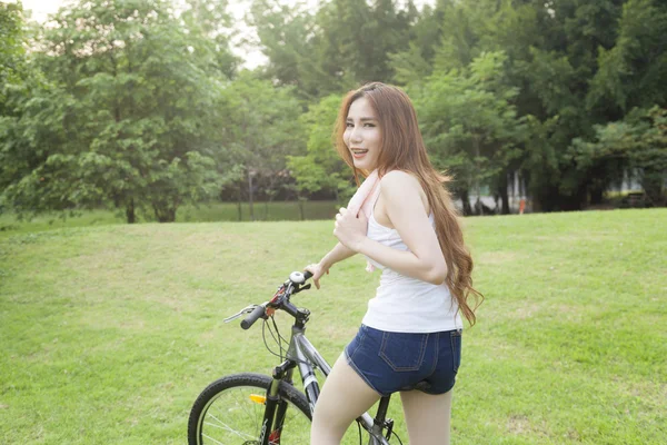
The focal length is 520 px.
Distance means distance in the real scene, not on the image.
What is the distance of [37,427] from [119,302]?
3.32 meters

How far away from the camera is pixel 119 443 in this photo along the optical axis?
11.8ft

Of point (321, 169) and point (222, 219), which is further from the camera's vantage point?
point (222, 219)

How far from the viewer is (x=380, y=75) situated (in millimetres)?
26203

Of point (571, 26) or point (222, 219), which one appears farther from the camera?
point (222, 219)

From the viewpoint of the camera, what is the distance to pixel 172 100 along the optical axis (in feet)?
57.1

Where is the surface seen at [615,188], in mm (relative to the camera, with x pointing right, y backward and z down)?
(12408, -23094, -1493)

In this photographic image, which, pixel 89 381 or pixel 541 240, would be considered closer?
pixel 89 381

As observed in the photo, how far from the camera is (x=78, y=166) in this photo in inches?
633

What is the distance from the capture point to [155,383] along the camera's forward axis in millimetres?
4590

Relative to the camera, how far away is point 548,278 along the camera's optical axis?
6859 mm

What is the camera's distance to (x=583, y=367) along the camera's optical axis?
448 centimetres

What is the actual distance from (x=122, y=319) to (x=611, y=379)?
5272mm

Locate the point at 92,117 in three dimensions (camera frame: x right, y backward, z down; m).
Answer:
(-7.38, -16.09, -3.22)

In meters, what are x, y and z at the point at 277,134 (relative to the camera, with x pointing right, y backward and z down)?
(-2.29, -21.44, -3.61)

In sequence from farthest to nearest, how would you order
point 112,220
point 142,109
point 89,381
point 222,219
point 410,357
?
point 222,219
point 112,220
point 142,109
point 89,381
point 410,357

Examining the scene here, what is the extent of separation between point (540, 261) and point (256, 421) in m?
5.89

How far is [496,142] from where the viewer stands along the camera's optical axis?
63.4 ft

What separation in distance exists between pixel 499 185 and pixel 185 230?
14948mm

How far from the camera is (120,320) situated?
6.35 m

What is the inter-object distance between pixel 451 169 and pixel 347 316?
1354cm

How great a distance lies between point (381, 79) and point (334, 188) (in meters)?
7.62

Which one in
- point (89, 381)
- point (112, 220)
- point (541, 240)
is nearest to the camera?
point (89, 381)
